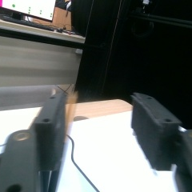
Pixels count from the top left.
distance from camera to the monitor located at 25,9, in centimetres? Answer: Estimated at 149.6 centimetres.
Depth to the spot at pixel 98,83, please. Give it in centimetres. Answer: The depth is 150.3 centimetres.
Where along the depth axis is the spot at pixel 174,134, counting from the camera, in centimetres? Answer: About 7.2 centimetres from the camera.
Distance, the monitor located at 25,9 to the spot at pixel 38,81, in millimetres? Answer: Somewhere around 651 millimetres.
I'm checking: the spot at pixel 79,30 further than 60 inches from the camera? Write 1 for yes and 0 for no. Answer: 1
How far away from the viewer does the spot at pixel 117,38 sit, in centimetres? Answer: Its depth is about 136.2 centimetres.
